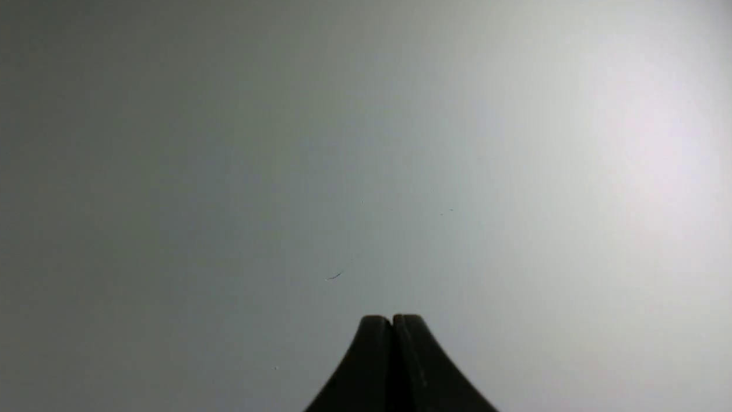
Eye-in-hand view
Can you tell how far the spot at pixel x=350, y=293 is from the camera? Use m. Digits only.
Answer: 0.386
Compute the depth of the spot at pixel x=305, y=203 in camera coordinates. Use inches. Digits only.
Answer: 15.3
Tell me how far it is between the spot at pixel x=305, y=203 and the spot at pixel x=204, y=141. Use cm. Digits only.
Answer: 8.3
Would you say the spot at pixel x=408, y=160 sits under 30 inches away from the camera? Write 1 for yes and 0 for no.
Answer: 1
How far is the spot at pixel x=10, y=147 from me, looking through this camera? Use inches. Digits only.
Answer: 13.9
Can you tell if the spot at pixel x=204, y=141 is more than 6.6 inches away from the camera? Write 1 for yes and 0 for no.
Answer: 1
